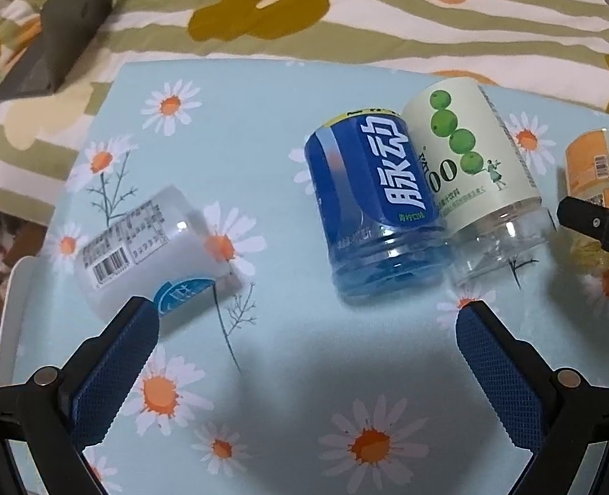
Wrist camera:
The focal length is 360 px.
The actual distance between pixel (562, 290) and pixel (110, 231) is close to 28.4 centimetres.
The segment joining pixel (304, 454) and pixel (245, 82) has a length of 26.9 centimetres.
Seen from the camera, pixel (304, 454) lies at a depth of 18.7 centimetres.
From the viewpoint of this photo, pixel (576, 178) is 18.0 centimetres away.
